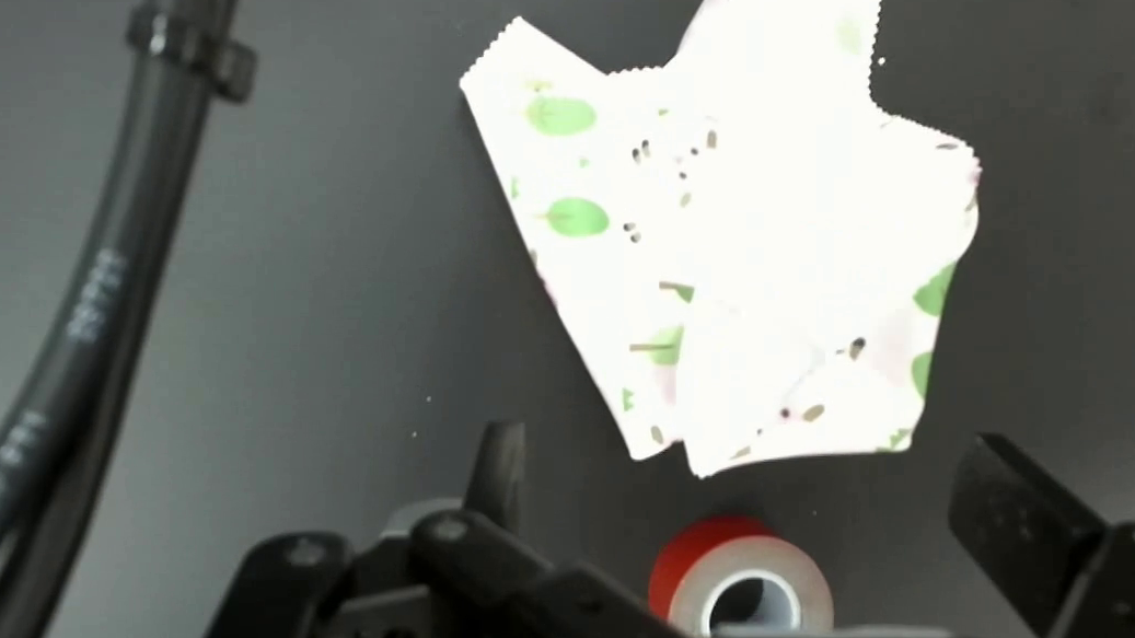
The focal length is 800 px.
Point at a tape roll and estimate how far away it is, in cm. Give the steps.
Location: (737, 581)
Edges: (650, 580), (822, 573)
Size in the image = √((822 - 650)² + (580 - 573)²) = 172 px
Real size ≈ 5.3 cm
Depth = focal length · real size / size in the image = 800 · 5.3 / 172 = 24.7 cm
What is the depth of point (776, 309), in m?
0.209
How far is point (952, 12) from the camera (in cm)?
26.0
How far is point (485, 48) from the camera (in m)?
0.237
